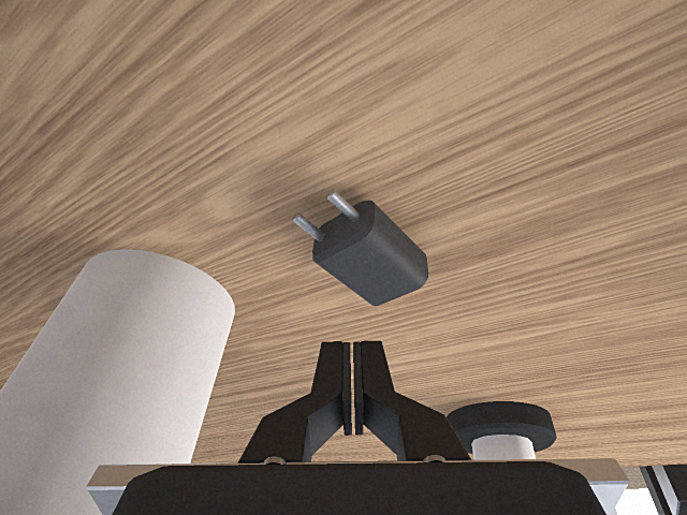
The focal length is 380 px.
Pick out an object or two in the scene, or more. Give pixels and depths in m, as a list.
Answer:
- plug (366, 251): 0.149 m
- mug (111, 380): 0.151 m

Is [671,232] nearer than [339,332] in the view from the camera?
Yes

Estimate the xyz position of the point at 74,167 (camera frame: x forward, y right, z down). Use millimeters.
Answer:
(155, -111, -37)

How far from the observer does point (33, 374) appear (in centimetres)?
15.0

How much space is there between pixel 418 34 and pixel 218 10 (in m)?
0.06

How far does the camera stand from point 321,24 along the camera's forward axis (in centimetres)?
10.9

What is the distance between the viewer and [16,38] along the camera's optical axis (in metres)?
0.12

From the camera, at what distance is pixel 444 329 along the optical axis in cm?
23.1

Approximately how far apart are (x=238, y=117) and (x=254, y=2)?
37 mm

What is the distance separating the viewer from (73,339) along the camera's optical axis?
15.9 centimetres

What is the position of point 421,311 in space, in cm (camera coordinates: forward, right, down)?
(21.8, 4.5, 3.1)

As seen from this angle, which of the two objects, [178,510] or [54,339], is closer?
[178,510]

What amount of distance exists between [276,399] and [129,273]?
203 mm

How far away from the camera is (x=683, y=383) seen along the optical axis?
0.27 m

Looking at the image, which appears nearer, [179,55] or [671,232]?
[179,55]

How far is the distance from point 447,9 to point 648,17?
0.180 ft

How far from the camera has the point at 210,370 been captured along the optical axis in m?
0.19

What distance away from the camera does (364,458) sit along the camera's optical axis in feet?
1.56
